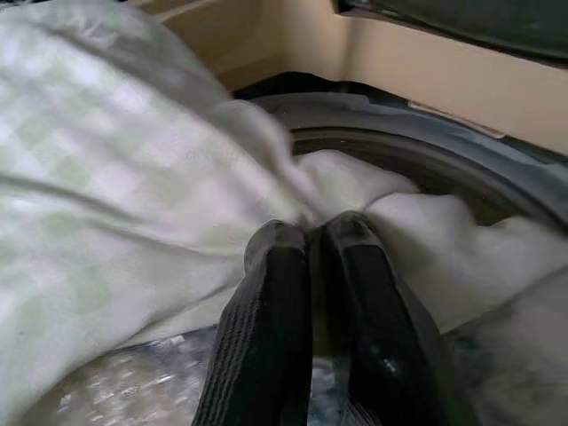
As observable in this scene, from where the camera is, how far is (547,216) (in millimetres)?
375

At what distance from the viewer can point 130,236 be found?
105 millimetres

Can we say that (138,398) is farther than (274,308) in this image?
Yes

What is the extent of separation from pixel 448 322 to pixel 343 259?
0.123 ft

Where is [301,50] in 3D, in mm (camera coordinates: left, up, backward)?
(-20, 174, -403)

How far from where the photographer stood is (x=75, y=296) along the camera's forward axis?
0.333 ft

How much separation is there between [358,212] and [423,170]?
36.7 cm

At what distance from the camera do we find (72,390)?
10.3 cm

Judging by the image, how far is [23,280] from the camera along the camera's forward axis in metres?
0.105

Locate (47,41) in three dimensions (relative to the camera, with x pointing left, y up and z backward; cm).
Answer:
(9.5, 6.6, -14.6)

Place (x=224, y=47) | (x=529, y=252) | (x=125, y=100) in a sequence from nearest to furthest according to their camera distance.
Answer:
1. (x=529, y=252)
2. (x=125, y=100)
3. (x=224, y=47)

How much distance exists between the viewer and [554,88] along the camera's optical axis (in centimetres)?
31.3

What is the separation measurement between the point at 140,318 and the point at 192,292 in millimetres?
15

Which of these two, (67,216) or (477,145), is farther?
(477,145)

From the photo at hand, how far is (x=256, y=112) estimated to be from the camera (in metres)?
0.126

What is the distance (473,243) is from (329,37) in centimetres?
35.3

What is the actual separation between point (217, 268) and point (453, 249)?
0.209 ft

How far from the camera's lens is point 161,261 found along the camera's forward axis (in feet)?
0.342

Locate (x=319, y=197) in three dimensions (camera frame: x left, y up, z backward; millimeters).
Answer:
(-11, 3, -108)

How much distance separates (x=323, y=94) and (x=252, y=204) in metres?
0.361

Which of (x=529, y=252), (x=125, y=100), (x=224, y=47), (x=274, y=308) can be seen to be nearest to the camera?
(x=274, y=308)

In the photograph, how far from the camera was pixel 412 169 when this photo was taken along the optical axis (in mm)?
441
